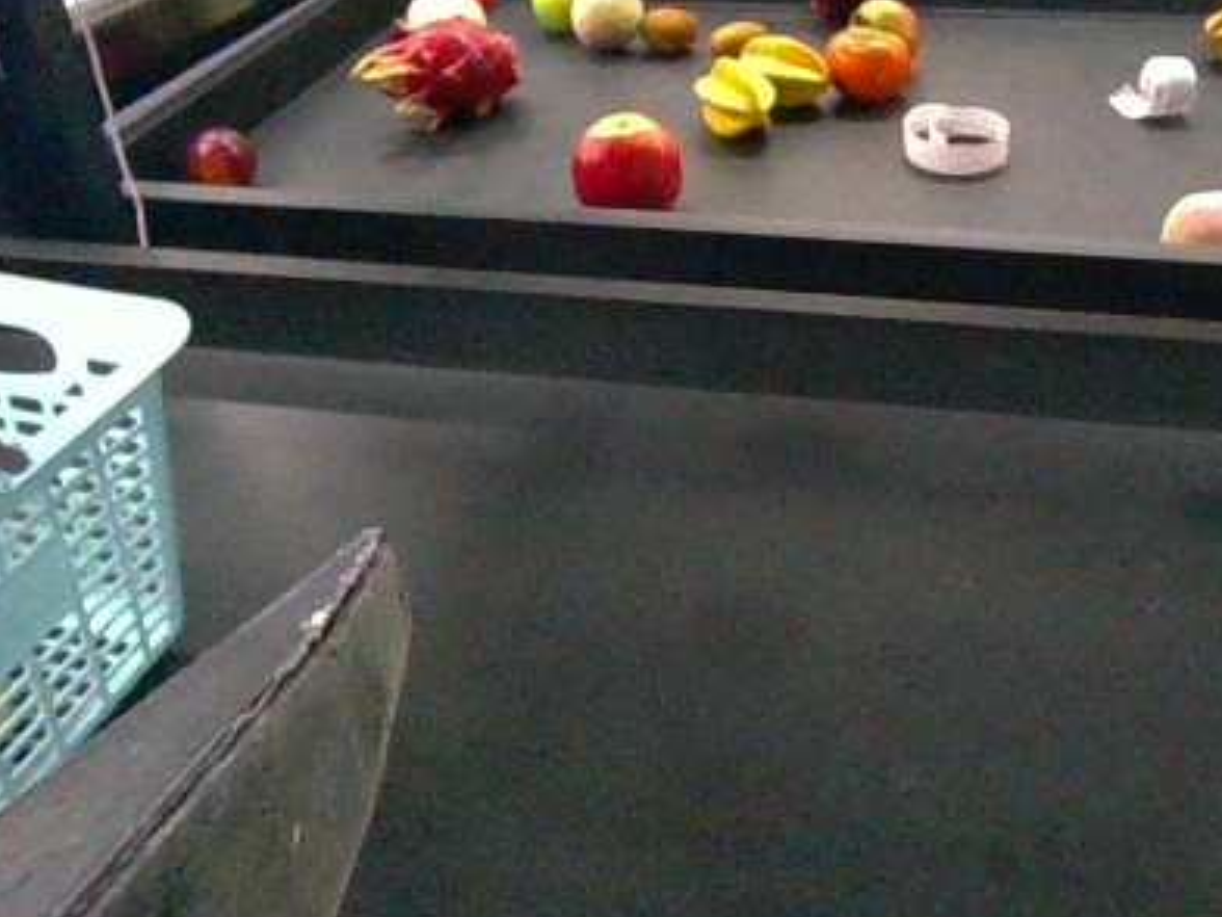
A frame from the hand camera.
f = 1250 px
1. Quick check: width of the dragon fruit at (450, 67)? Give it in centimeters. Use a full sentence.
The dragon fruit at (450, 67) measures 8.9cm across.
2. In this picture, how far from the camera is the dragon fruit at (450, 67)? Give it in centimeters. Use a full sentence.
Seen from the camera, the dragon fruit at (450, 67) lies at a depth of 123.5cm.
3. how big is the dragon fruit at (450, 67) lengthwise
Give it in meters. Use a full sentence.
In real life, the dragon fruit at (450, 67) is about 0.137m long.
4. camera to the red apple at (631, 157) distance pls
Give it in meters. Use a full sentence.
Measured from the camera, the red apple at (631, 157) is 1.056m away.
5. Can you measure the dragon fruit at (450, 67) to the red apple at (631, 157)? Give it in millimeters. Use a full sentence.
Taking depth into account, the dragon fruit at (450, 67) and the red apple at (631, 157) are 292mm apart.
